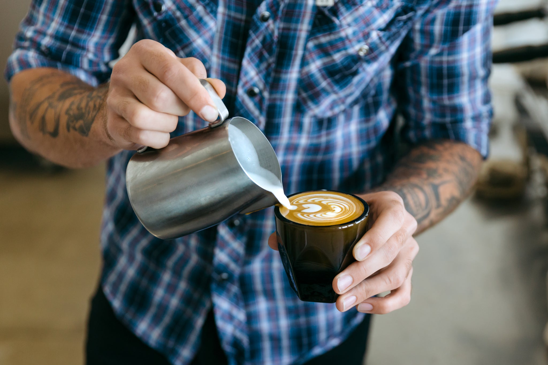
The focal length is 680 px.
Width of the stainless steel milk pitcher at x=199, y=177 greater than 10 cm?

No

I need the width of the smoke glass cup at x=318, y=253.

About 7.1 cm

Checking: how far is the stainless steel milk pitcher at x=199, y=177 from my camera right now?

About 51.2 cm

